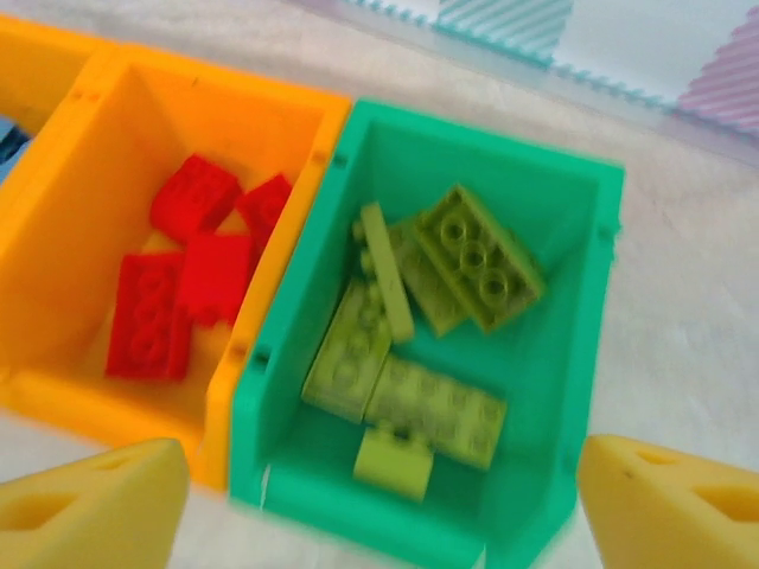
### A caption banner slides in from one edge of the photo. From which edge, bottom or top, must it come to cover the lime green brick @ column 418, row 400 before the red lego @ column 193, row 202?
bottom

### Is it wrong to say that the lime green brick @ column 418, row 400 sits left of the red lego @ column 193, row 202 from the camera's point of view?
yes

### Would nudging the lime green brick @ column 418, row 400 leftward in the camera's view give it more room from the red lego @ column 193, row 202?
no

